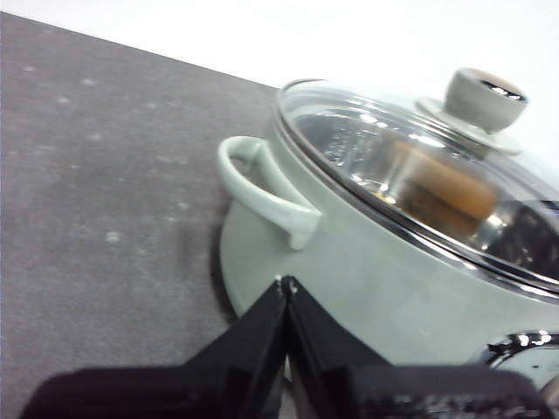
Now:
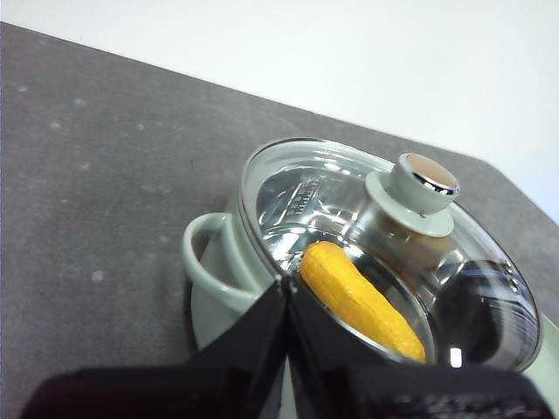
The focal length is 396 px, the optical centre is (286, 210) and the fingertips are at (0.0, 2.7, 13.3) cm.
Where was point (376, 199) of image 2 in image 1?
[434, 117]
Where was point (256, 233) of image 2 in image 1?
[303, 145]
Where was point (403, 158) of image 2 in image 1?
[463, 70]
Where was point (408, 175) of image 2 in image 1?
[472, 82]
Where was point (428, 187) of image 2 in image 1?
[497, 91]
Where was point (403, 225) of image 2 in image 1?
[470, 138]
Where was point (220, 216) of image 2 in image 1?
[254, 141]
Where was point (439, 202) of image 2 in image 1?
[509, 111]
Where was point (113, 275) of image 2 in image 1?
[130, 236]
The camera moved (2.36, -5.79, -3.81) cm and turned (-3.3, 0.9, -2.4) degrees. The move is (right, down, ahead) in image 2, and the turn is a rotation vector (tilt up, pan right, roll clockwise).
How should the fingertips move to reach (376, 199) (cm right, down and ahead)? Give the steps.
Match in image 1: (434, 117)
Lens distortion: small
Without the rotation = (434, 117) rotated by (3.3, -0.9, 2.4) degrees = (433, 99)
Shift in y = 99 - 199 = -100 px
Pixels from centre = 99 - 210 = -111 px
Depth = (focal length * move down - pixels from centre * move ahead) / shift = (396 * (-5.79) - (-111) * (-3.81)) / (-100) = (-2292.84 - 422.91) / (-100) = -2715.75 / (-100) = 27.2 cm
Right of the camera = (x - centre x) * depth / focal length = (376 - 286) * 27.2 / 396 = 6.2 cm
Down from the camera = (y - centre y) * depth / focal length = (199 - 210) * 27.2 / 396 = -0.8 cm
Offset = (right, down, depth) - fingertips = (6.2, -0.8, 27.2) - (0.0, 2.7, 13.3) = (6.2, -3.5, 13.9) cm
Would the fingertips close on that exact spot? no
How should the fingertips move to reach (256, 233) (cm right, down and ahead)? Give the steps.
Match in image 1: (303, 145)
Lens distortion: small
Without the rotation = (303, 145) rotated by (3.3, -0.9, 2.4) degrees = (300, 122)
Shift in y = 122 - 233 = -111 px
Pixels from centre = 122 - 210 = -88 px
Depth = (focal length * move down - pixels from centre * move ahead) / shift = (396 * (-5.79) - (-88) * (-3.81)) / (-111) = (-2292.84 - 335.28) / (-111) = -2628.12 / (-111) = 23.7 cm
Right of the camera = (x - centre x) * depth / focal length = (256 - 286) * 23.7 / 396 = -1.8 cm
Down from the camera = (y - centre y) * depth / focal length = (233 - 210) * 23.7 / 396 = 1.4 cm
Offset = (right, down, depth) - fingertips = (-1.8, 1.4, 23.7) - (0.0, 2.7, 13.3) = (-1.8, -1.3, 10.4) cm
Would the fingertips close on that exact spot? no
